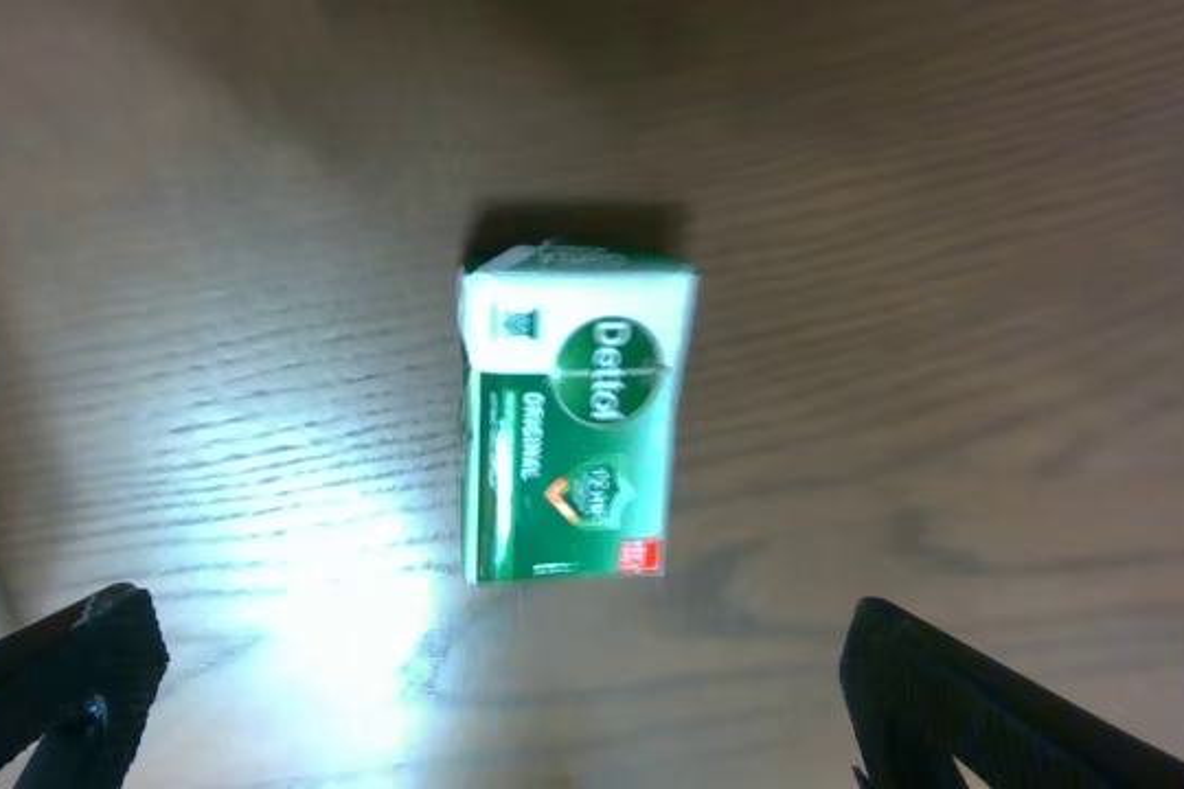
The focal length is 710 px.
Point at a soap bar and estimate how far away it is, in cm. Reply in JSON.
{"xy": [573, 310], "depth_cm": 17.0}
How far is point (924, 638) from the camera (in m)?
0.079
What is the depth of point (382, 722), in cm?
23.7
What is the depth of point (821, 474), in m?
0.228
